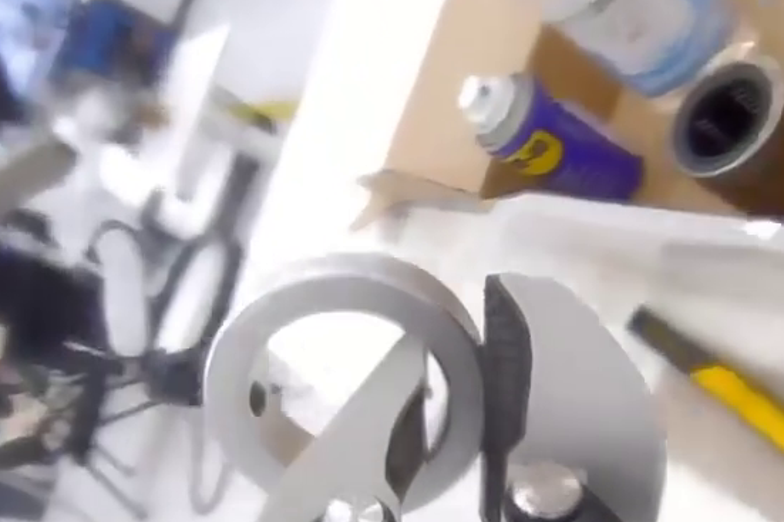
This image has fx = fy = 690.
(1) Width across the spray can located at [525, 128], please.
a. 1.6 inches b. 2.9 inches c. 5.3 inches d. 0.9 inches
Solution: a
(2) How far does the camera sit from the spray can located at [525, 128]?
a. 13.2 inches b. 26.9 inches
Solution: a
